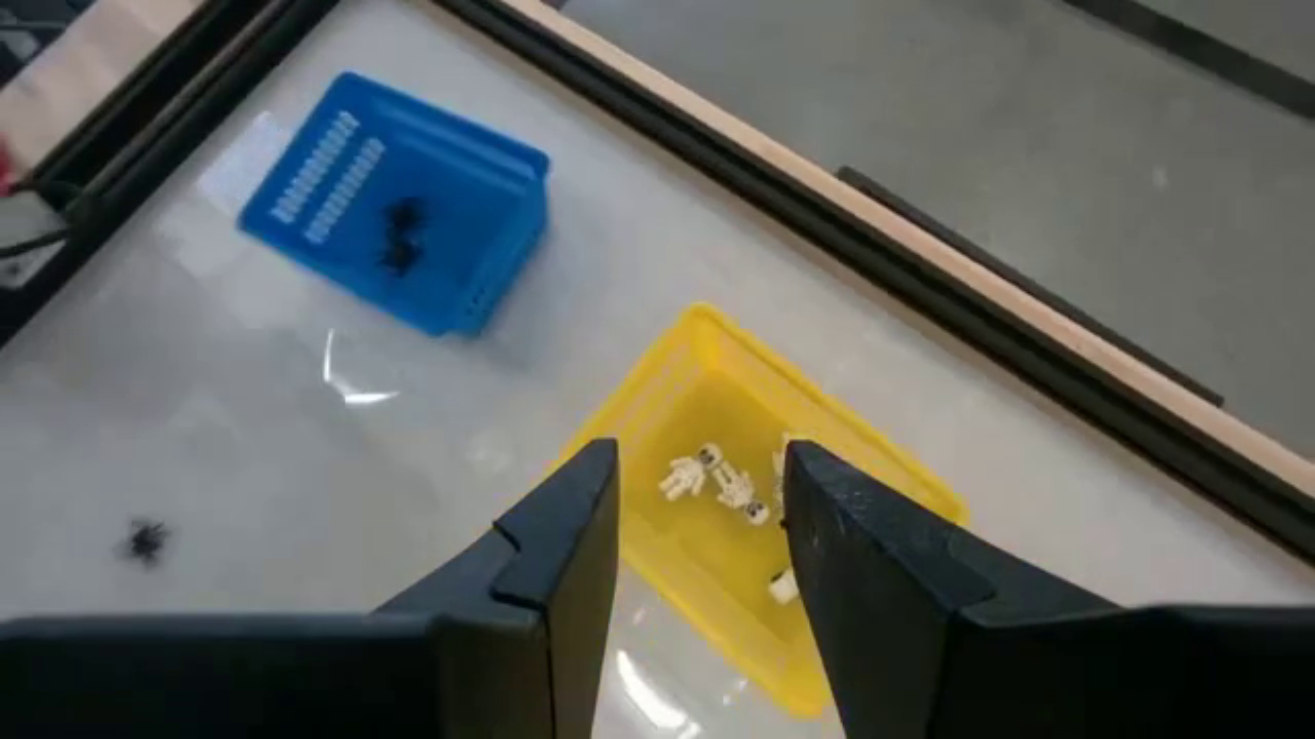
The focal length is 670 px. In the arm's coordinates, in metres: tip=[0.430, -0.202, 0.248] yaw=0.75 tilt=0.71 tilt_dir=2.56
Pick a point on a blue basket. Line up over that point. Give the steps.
Blue basket: at (395, 206)
Going straight down, the gripper lands at: (771, 556)
Offset right in the picture ~ -0.222 m
Offset up in the picture ~ 0.214 m
Picture right, in the arm's axes = (cos(yaw), sin(yaw)) = (cos(0.75), sin(0.75)) = (0.732, 0.682)
Picture up, in the arm's axes = (-sin(yaw), cos(yaw)) = (-0.682, 0.732)
Move = offset right * picture right + offset up * picture up = -0.222 * (0.732, 0.682) + 0.214 * (-0.682, 0.732) = (-0.308, 0.005) m
New position = tip + move = (0.430, -0.202) + (-0.308, 0.005) = (0.122, -0.197) m
Length of the move = sqrt((-0.308)**2 + 0.005**2) = 0.308 m
Lined up to begin with (within 0.02 m)? 0.308 >= 0.02, so no
